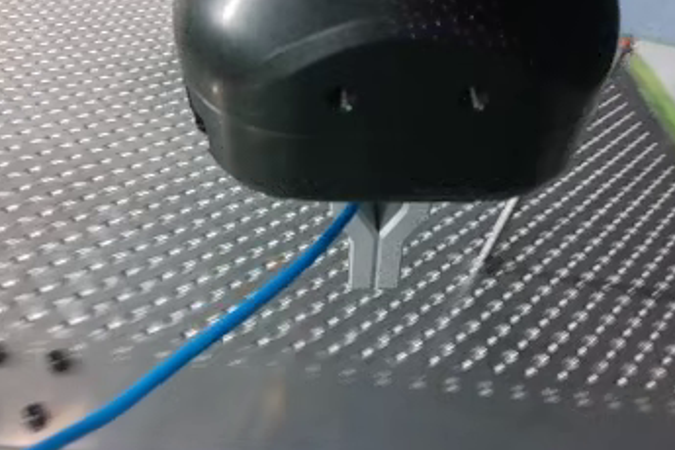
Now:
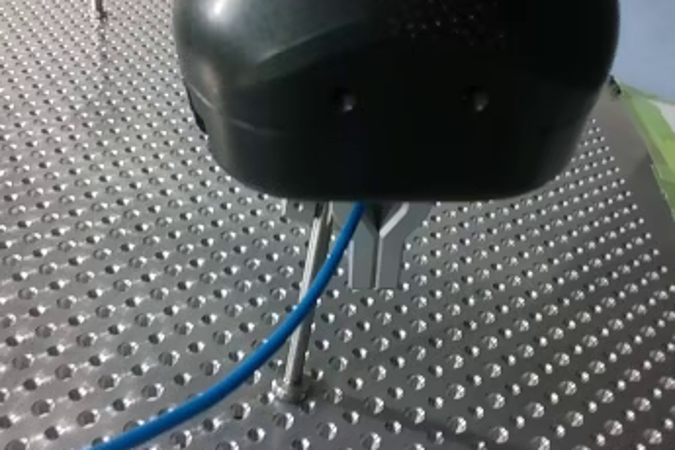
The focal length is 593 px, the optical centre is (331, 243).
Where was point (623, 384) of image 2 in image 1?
[672, 242]
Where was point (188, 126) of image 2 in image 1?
hidden
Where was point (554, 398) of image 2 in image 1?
[636, 254]
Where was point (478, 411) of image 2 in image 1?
[597, 265]
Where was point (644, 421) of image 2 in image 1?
out of view
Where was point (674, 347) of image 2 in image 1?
out of view
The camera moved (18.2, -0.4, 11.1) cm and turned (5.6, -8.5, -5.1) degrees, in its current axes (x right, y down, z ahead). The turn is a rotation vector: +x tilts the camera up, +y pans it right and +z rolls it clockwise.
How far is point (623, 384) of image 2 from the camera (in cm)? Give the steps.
In image 1: (672, 242)
Lens distortion: small
Without the rotation = (672, 242) rotated by (-5.6, 8.5, 5.1) degrees = (800, 341)
Disparity in x = 800 - 623 = 177 px
Pixels from centre = 800 - 331 = 469 px
Depth = (focal length * move right - pixels from centre * move ahead) / disparity = (593 * 18.2 - 469 * 11.1) / 177 = (10792.6 - 5205.9) / 177 = 5586.7 / 177 = 31.6 cm
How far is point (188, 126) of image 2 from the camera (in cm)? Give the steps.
In image 1: hidden, so can't triangulate
Estimated depth ≈ 46.2 cm
